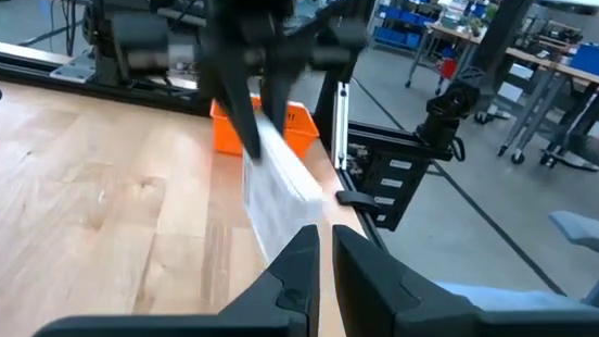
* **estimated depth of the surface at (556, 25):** 3.57 metres
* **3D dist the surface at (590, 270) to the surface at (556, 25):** 2.65 metres
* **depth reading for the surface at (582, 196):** 3.17 metres
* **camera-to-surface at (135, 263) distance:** 0.29 metres
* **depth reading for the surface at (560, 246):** 2.25 metres
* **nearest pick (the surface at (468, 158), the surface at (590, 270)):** the surface at (590, 270)
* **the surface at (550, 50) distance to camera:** 3.33 metres
